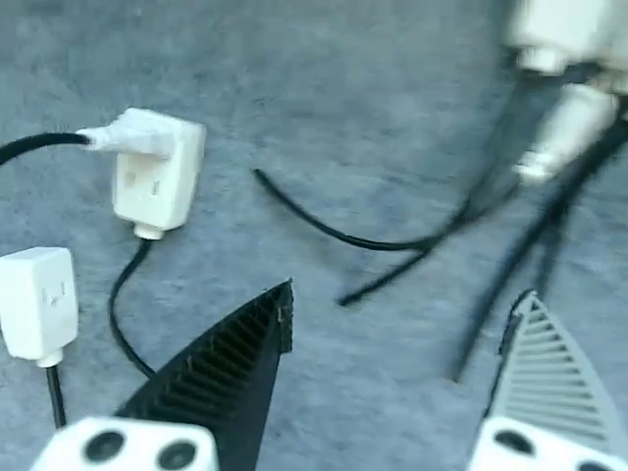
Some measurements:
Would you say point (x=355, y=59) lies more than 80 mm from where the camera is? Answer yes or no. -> yes
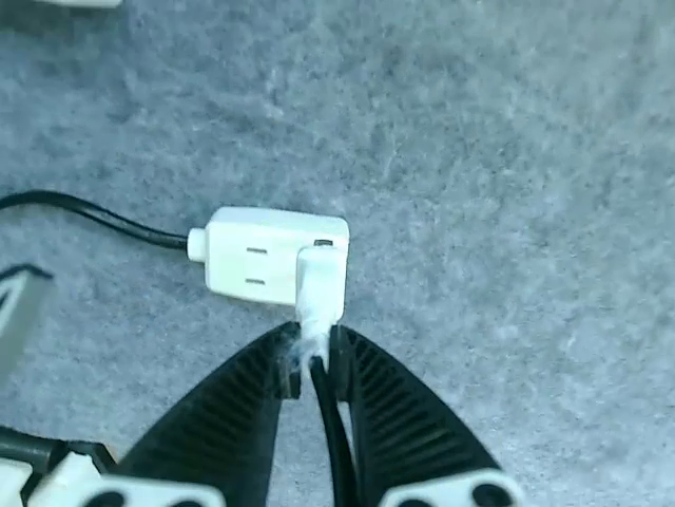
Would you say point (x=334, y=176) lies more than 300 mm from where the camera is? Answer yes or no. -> no
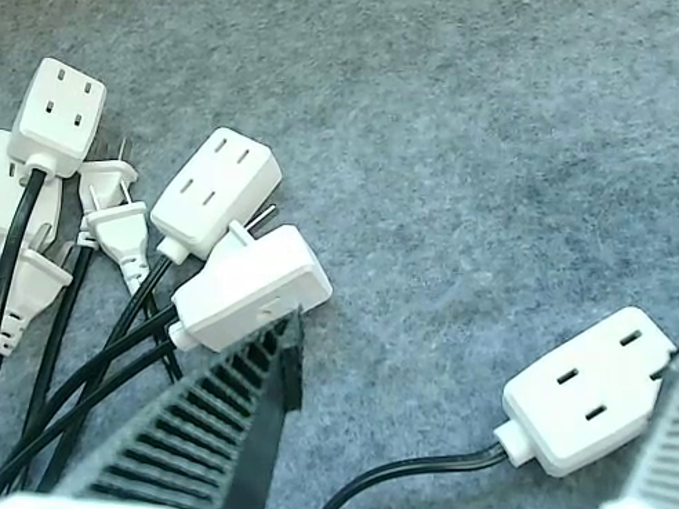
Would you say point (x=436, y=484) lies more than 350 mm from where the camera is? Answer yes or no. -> no
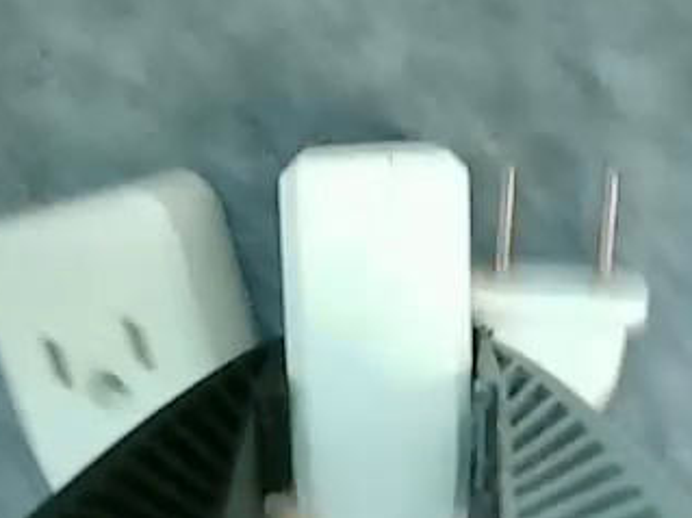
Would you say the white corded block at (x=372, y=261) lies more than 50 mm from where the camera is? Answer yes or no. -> yes
